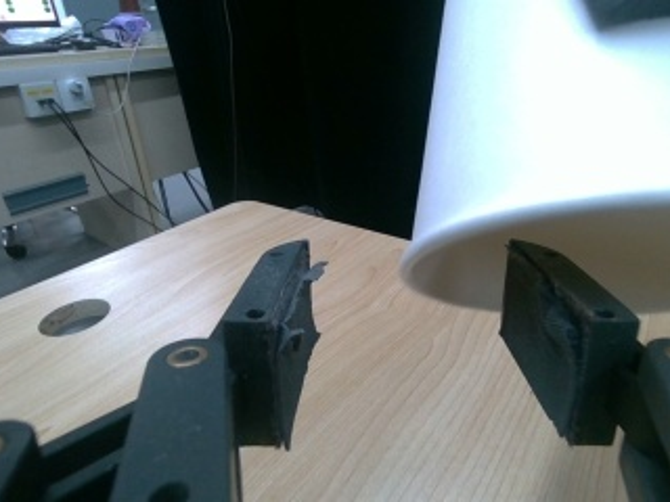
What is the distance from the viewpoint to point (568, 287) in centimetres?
7.9

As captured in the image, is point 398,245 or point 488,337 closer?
point 488,337

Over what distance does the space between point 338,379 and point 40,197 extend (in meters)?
1.354

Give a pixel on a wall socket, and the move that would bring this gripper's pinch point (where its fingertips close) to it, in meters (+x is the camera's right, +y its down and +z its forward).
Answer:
[57,97], offset (-0.765, -0.424, 1.156)

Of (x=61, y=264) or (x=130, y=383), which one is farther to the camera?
(x=61, y=264)

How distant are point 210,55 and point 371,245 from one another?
996 mm

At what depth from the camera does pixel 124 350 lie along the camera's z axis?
1.069 feet

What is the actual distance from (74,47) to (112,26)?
21.9cm

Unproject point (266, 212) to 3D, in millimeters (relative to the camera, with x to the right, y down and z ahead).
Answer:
(-78, -45, 535)

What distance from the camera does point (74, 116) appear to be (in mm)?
1322

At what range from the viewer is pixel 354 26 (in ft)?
3.730

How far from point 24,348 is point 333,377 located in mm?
227

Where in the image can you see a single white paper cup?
[610,147]

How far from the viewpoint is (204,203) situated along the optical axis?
1.781m

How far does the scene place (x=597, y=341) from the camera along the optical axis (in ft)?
0.226

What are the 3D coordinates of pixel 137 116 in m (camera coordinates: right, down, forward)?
(-0.616, -0.422, 1.456)

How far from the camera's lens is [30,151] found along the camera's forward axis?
1.274 meters

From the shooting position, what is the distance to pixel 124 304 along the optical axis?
38.0 cm

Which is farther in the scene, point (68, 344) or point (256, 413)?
point (68, 344)
